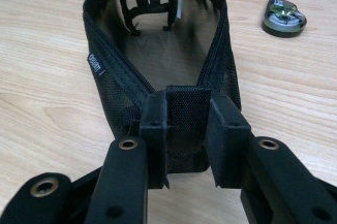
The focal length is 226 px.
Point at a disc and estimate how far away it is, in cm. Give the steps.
Pixel: (284, 20)
Opposite edges: (266, 10), (304, 29)
Size in pixels = √((304 - 266)² + (29 - 10)²) = 42 px
Actual size ≈ 5.2 cm
Distance from the camera = focal length · actual size / size in pixels = 226 · 5.2 / 42 = 28.0 cm
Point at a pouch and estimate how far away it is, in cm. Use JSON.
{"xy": [161, 54], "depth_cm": 24.3}
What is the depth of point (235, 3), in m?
0.333
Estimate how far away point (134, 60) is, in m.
0.241
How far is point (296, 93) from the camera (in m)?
0.206
